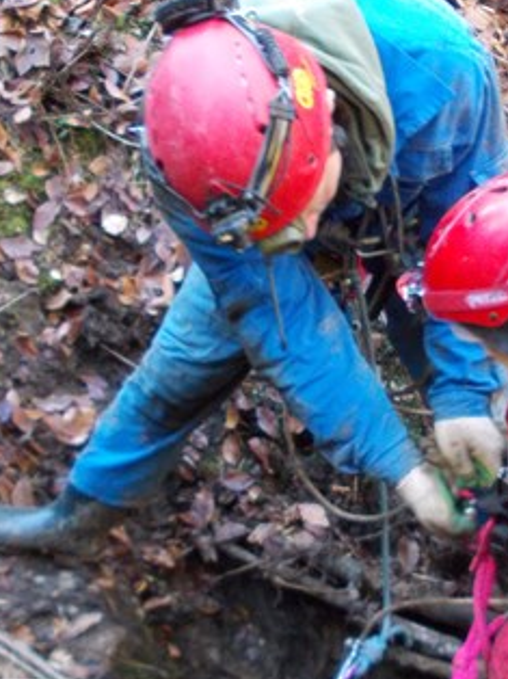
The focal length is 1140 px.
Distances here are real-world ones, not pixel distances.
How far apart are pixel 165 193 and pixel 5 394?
5.02 ft

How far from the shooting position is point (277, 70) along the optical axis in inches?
99.4

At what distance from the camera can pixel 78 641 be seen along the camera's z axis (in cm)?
377

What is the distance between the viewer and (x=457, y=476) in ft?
10.9

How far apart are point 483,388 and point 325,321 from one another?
0.59 meters

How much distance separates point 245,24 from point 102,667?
84.8 inches

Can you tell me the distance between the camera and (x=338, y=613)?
163 inches

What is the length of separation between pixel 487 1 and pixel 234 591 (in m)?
3.49

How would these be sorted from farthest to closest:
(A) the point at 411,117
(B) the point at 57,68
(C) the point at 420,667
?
(B) the point at 57,68, (C) the point at 420,667, (A) the point at 411,117

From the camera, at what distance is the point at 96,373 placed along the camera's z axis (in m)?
4.24

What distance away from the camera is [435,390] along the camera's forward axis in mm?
3327

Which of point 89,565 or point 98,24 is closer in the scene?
point 89,565

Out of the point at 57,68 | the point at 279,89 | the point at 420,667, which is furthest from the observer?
the point at 57,68

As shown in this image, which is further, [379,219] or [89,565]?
[89,565]

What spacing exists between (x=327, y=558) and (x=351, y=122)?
1.86 meters

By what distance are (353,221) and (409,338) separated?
26.8 inches

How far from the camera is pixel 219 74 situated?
247cm

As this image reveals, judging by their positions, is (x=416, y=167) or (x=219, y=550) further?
(x=219, y=550)

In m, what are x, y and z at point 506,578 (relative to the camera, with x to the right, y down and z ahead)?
(0.92, 0.87, 4.05)

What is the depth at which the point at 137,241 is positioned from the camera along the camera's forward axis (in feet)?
14.5

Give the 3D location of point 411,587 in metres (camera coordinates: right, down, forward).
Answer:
(0.58, 0.91, 4.11)

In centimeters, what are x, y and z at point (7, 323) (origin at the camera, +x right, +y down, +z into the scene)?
(-87, -5, 412)

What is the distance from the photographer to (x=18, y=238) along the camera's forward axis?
4.26m
